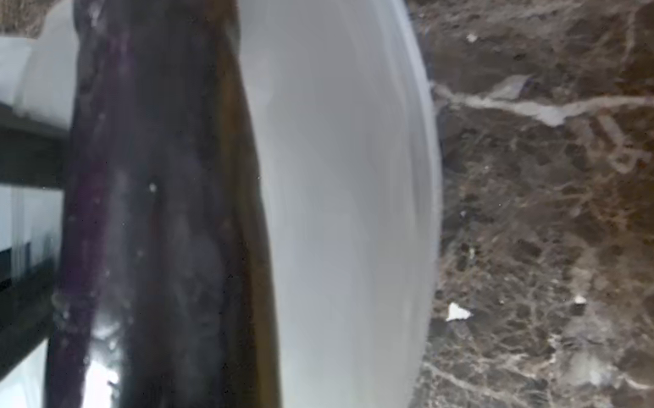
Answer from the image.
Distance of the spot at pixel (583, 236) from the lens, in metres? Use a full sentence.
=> Seen from the camera, the spot at pixel (583, 236) lies at a depth of 0.239 metres.
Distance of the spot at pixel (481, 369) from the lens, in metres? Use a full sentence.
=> The depth of the spot at pixel (481, 369) is 0.241 metres.
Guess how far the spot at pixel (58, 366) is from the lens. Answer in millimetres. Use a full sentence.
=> The depth of the spot at pixel (58, 366) is 73 millimetres.
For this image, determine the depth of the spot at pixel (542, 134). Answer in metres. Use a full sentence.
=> The spot at pixel (542, 134) is at a depth of 0.246 metres.
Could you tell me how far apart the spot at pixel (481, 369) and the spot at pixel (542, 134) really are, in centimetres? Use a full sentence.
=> A straight line from the spot at pixel (481, 369) to the spot at pixel (542, 134) would be 8.4 centimetres long.
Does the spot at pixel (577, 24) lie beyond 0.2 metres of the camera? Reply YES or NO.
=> YES
